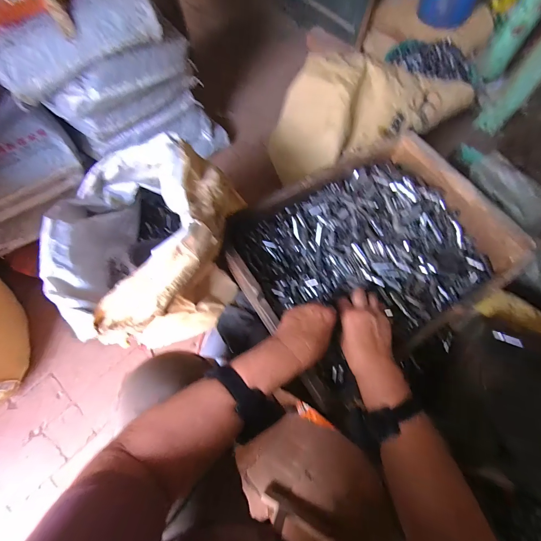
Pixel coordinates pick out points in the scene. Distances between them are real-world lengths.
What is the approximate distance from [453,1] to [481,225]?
1097mm

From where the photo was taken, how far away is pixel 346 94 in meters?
0.683

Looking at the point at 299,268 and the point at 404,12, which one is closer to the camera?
the point at 299,268

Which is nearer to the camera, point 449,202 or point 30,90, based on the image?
point 449,202

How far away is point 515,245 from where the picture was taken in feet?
1.534

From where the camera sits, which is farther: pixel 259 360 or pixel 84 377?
pixel 84 377

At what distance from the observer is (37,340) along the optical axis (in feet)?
2.683

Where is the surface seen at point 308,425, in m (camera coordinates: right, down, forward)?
(0.106, 0.426, 0.751)

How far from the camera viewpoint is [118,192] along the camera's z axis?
1.972ft

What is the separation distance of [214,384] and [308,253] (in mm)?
303

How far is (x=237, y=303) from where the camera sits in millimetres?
537

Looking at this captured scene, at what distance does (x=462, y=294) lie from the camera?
0.506 metres

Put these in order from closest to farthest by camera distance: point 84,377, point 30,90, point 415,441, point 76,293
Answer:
point 415,441 < point 76,293 < point 30,90 < point 84,377

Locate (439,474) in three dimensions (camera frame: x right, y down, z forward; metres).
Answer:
(0.186, 0.225, 0.298)

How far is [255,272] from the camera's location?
483mm

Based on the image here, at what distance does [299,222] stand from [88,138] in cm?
73.7

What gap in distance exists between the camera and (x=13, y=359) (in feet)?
2.393

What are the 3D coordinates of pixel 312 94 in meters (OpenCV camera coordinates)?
(0.107, -0.447, 0.704)

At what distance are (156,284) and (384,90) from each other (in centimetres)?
79.3

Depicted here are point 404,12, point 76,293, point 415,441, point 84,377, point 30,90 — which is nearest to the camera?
point 415,441

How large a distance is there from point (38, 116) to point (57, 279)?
0.564 m

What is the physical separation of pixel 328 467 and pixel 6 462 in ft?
2.691

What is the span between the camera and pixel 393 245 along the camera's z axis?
0.514 meters
